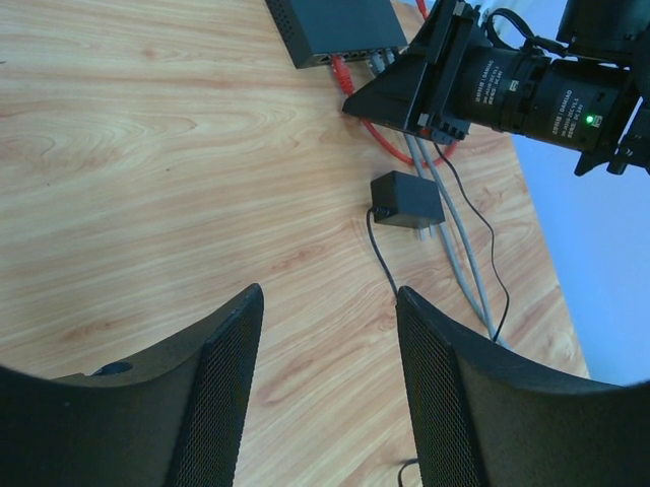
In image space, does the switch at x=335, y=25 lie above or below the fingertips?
The switch at x=335, y=25 appears above the fingertips in the frame.
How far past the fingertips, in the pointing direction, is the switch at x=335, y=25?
30.7 cm more.
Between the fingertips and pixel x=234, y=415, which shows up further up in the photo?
In the photo, the fingertips appear further up.
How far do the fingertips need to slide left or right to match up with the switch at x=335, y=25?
It's 0.3 cm to the right.
